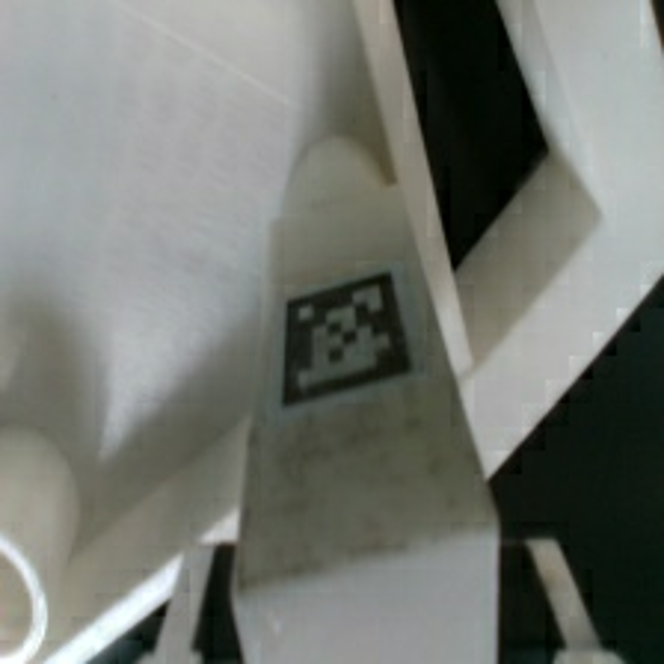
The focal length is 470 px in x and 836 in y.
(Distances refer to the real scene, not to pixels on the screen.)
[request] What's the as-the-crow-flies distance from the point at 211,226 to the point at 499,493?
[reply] 0.11 meters
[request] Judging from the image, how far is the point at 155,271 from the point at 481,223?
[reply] 0.09 meters
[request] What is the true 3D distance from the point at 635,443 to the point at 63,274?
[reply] 0.19 meters
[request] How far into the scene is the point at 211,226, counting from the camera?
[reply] 0.13 meters
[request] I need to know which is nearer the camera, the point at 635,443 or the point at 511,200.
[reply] the point at 511,200
